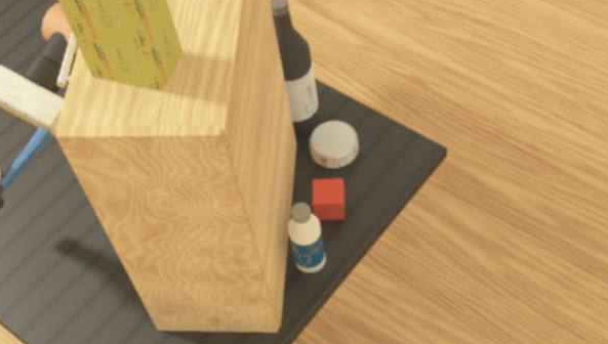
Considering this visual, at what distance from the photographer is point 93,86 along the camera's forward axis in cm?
114.0

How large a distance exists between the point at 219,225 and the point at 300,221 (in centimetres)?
22.8

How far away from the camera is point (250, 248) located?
4.212ft

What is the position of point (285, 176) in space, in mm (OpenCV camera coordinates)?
(-31, 8, 1567)

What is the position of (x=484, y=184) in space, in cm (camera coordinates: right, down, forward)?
(49.8, 3.5, 261.0)

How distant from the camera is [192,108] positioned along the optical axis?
3.622ft

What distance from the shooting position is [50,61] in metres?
1.479

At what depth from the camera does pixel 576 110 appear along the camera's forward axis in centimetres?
272.3

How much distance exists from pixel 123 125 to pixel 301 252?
487mm

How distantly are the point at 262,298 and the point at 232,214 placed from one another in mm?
233

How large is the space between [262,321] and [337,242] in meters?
0.200

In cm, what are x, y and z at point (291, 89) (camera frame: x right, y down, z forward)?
(-2.1, -14.1, 161.4)

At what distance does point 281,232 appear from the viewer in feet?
4.982

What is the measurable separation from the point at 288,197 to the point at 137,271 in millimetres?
337

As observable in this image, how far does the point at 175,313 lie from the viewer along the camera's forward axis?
57.76 inches

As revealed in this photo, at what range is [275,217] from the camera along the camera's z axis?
1.456 m

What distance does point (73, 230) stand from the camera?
64.94 inches
